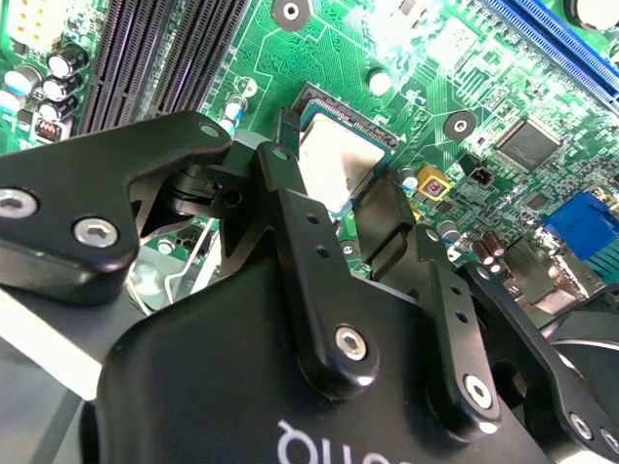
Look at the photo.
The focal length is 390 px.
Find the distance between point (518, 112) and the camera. 14.5 centimeters.
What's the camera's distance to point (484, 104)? 14.3 centimeters.
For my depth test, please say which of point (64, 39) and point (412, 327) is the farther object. Point (64, 39).
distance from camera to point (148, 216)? 10.1 centimeters.
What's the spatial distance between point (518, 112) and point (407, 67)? 4.8 centimeters.
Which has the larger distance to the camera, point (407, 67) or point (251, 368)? Point (407, 67).
